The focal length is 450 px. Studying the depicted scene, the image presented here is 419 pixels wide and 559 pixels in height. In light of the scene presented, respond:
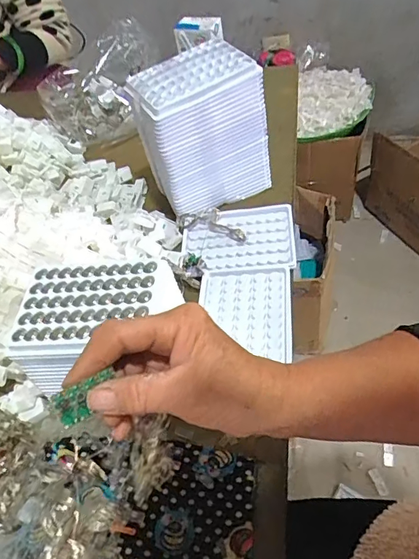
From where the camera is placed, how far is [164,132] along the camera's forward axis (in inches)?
18.59

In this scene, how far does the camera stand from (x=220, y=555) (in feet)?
1.08

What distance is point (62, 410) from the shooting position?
259mm

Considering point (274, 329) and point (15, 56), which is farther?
point (15, 56)

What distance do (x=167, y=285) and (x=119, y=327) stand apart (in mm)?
167

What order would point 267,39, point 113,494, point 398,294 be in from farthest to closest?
point 267,39 > point 398,294 > point 113,494

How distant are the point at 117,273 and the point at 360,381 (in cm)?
22.2

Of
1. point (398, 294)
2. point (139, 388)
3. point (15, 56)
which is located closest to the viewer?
point (139, 388)

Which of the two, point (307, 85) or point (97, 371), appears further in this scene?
point (307, 85)

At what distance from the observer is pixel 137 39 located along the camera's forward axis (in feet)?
2.58

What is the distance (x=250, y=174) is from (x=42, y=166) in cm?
32.1

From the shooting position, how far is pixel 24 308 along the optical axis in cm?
39.1

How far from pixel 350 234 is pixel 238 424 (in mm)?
1266

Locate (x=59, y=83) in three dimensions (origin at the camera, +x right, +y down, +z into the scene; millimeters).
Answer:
(-254, -331, 759)

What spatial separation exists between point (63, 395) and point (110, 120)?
568 millimetres

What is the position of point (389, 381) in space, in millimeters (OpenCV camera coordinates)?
(116, 66, 289)

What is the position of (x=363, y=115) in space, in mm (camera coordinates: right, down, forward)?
(452, -480, 1317)

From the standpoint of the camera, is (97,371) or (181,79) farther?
(181,79)

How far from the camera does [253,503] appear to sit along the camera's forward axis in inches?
13.71

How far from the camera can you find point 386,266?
1.36 m

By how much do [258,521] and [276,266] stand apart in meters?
0.25

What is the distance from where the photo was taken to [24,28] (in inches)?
39.30

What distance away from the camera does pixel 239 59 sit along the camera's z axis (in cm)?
48.5
